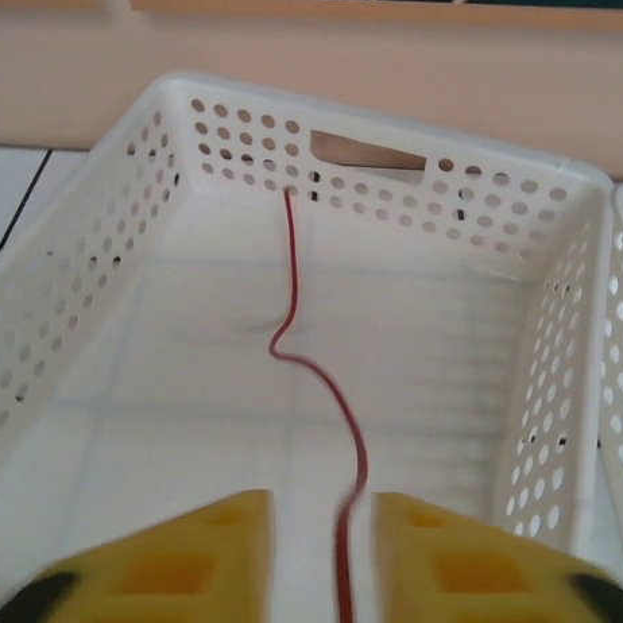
Should the TCP slide left or right to align with the white basket near <108, 341>? left
How far forward, along the gripper's axis, is the white basket near <108, 341> from the tips of the jaws in centimeters? 19.4
